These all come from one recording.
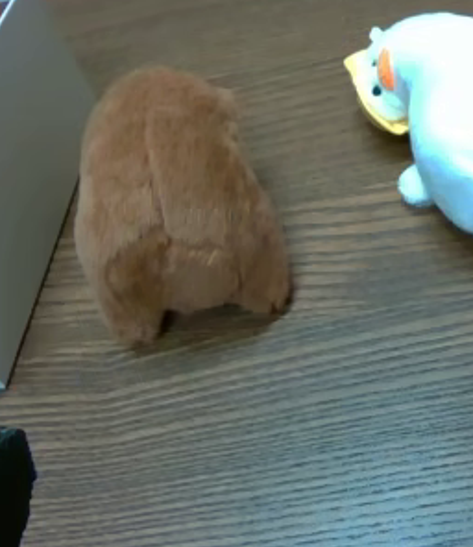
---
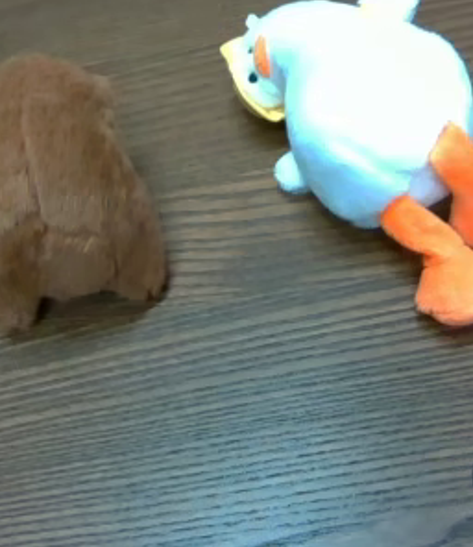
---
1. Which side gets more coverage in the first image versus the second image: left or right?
Left.
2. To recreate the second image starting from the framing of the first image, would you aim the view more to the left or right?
Right.
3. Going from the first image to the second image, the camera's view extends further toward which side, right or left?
Right.
